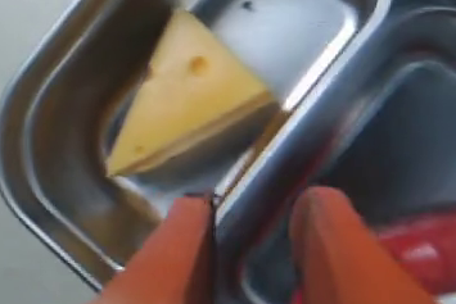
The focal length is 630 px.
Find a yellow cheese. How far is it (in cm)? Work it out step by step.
Position in the image: (198, 91)
Edges: (109, 174), (229, 51)
Size in the image = √((229 - 109)² + (174 - 51)²) = 172 px
Physical size ≈ 6.7 cm
Distance = focal length × physical size / size in the image = 630 × 6.7 / 172 = 24.5 cm
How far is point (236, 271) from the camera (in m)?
0.26
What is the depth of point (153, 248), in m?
0.09
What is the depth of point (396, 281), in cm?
8.5
